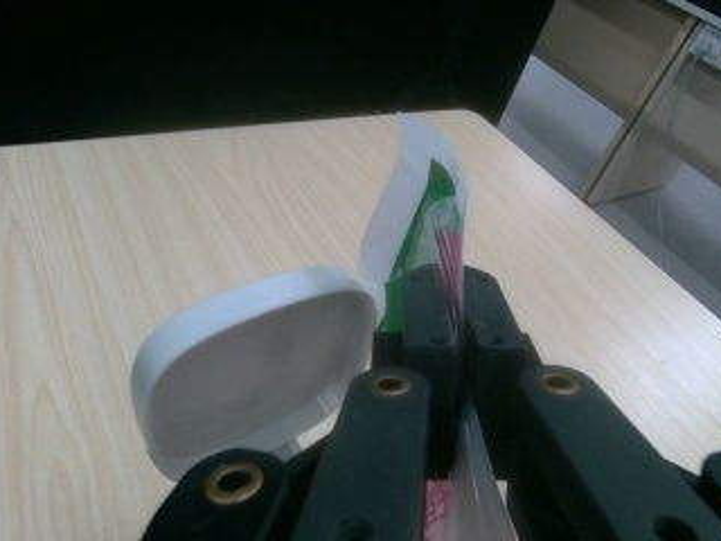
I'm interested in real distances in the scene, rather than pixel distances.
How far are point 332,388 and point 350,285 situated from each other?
0.062 meters

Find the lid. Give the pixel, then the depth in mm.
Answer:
(257, 361), 147 mm

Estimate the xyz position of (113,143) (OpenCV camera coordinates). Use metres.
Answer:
(-0.217, -0.113, 0.449)

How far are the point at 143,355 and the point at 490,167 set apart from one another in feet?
1.637

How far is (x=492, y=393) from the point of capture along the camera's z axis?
0.253 ft

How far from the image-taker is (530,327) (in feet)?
1.289

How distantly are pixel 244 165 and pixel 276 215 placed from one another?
7.3 centimetres

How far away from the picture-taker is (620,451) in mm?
54

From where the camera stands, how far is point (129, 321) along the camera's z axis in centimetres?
32.7

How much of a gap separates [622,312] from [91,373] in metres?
0.419

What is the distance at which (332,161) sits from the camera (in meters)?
0.499

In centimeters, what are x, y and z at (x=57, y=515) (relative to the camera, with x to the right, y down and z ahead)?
(-14.5, 11.8, 24.6)

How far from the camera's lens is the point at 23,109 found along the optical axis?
69.9 centimetres

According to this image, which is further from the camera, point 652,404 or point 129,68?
point 129,68

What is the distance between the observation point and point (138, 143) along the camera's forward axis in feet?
1.496

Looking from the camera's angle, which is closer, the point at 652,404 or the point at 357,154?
the point at 652,404

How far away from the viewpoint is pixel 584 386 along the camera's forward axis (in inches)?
2.64

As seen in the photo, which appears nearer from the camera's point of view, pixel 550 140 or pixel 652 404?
pixel 652 404
